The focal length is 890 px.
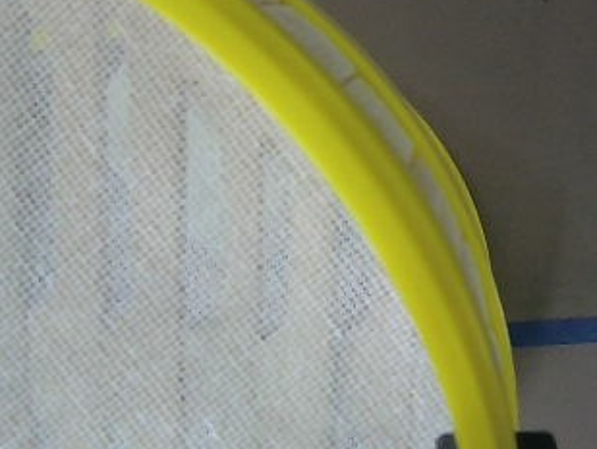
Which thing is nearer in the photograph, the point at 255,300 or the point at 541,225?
the point at 255,300

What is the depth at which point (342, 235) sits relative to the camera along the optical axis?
0.513ft

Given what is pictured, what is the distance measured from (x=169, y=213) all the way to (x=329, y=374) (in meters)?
0.04

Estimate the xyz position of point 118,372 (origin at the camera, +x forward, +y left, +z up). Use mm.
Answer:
(174, 33, -27)

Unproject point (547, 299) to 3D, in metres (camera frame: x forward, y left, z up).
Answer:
(0.324, -0.092, -0.028)

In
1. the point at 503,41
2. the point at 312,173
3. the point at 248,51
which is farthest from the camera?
the point at 503,41

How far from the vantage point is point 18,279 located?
17.4 cm

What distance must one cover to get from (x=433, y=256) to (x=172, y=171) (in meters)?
0.06

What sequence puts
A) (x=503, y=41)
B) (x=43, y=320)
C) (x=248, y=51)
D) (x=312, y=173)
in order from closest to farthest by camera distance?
1. (x=248, y=51)
2. (x=312, y=173)
3. (x=43, y=320)
4. (x=503, y=41)

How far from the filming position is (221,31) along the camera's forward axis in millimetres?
120

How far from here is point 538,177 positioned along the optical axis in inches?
12.37

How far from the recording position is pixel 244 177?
0.16m

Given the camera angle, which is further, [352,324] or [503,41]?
[503,41]

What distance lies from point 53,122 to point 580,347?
8.98 inches

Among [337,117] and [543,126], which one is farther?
[543,126]

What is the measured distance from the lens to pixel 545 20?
301mm

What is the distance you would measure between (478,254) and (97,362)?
0.240 ft

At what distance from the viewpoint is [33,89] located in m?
0.16

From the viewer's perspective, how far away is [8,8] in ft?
0.51

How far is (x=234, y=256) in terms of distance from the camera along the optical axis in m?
0.17

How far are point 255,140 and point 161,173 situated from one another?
0.062 ft

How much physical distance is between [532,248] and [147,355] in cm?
18.7

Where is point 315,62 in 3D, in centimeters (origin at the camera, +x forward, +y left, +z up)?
(12.4, -0.2, 2.3)
